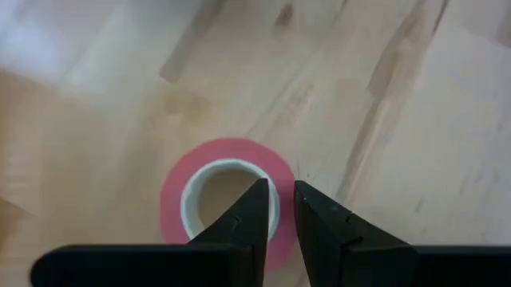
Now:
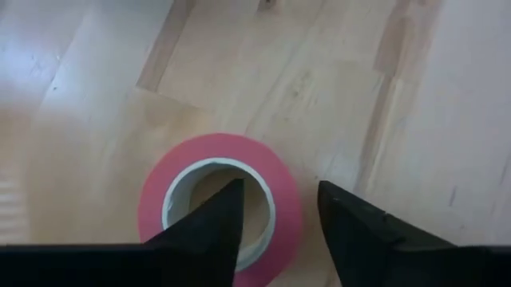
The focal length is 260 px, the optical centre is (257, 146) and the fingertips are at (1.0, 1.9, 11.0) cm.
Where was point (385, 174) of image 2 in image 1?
[366, 180]
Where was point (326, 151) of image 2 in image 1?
[319, 155]
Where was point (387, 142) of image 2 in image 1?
[371, 153]
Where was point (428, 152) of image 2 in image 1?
[403, 165]
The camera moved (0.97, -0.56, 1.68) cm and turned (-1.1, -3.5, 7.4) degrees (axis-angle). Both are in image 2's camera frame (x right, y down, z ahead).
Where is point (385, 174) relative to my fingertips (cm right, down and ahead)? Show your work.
Same point in image 1: (366, 180)
Lens distortion: small, but the parallax is too slight for a reliable depth
Estimated depth ~ 12.2 cm
Right of the camera = (x - centre x) * depth / focal length = (385 - 257) * 12.2 / 260 = 6.0 cm
Down from the camera = (y - centre y) * depth / focal length = (174 - 146) * 12.2 / 260 = 1.3 cm
Offset = (right, down, depth) - fingertips = (6.0, 1.3, 12.2) - (1.0, 1.9, 11.0) = (5.0, -0.6, 1.2) cm
Is that point where the fingertips would close? no
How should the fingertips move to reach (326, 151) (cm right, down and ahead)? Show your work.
Same point in image 1: (319, 155)
Lens distortion: small
With the camera's turn undone = (319, 155) rotated by (1.1, 3.5, -7.4) degrees = (336, 141)
Parallax in x = 336 - 326 = 10 px
Pixels from centre = 336 - 257 = 79 px
Depth = (focal length * move right - pixels from centre * move ahead) / parallax = (260 * 0.97 - 79 * 1.68) / 10 = (252.2 - 132.72) / 10 = 119.48 / 10 = 11.9 cm
Right of the camera = (x - centre x) * depth / focal length = (326 - 257) * 11.9 / 260 = 3.2 cm
Down from the camera = (y - centre y) * depth / focal length = (151 - 146) * 11.9 / 260 = 0.2 cm
Offset = (right, down, depth) - fingertips = (3.2, 0.2, 11.9) - (1.0, 1.9, 11.0) = (2.2, -1.7, 0.9) cm
Is that point where the fingertips would close? maybe
